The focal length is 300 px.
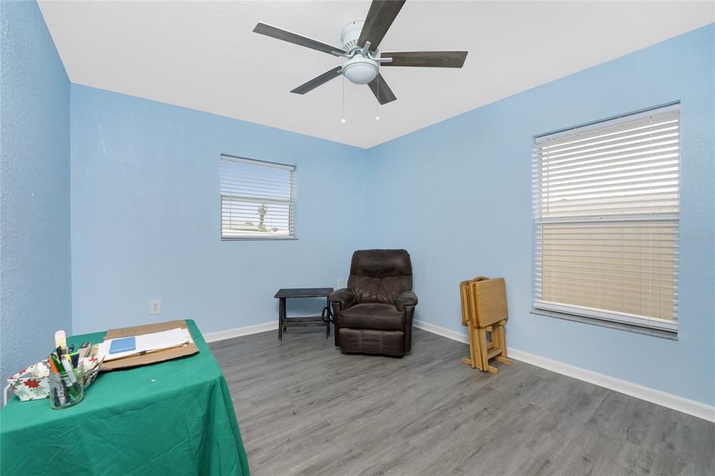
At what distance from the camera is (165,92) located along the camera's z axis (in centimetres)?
282

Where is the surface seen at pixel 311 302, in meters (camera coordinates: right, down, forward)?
(-0.62, 0.86, 3.98)

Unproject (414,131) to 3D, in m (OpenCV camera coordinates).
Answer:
(0.74, -1.38, 3.90)

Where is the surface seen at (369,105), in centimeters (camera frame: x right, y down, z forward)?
(13, -135, 307)

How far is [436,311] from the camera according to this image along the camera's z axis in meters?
3.64

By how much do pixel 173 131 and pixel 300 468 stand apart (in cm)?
318

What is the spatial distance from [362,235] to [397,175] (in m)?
1.07

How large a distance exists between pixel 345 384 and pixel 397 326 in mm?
737

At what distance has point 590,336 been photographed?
2.41 m

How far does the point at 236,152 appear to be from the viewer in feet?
11.4

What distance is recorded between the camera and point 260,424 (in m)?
1.90

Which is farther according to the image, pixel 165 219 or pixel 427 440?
pixel 165 219

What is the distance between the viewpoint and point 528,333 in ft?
9.14

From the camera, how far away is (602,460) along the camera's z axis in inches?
63.1

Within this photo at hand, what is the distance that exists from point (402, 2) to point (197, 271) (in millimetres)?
3053

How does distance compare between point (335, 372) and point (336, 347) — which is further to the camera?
point (336, 347)

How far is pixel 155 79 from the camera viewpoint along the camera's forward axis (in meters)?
2.57

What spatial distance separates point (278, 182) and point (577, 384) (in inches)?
143

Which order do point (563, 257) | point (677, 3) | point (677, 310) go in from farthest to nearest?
1. point (563, 257)
2. point (677, 310)
3. point (677, 3)

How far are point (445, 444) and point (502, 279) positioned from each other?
167 cm

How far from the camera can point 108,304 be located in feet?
9.08

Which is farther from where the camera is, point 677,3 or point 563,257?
point 563,257

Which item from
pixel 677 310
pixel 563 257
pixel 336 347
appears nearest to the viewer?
pixel 677 310
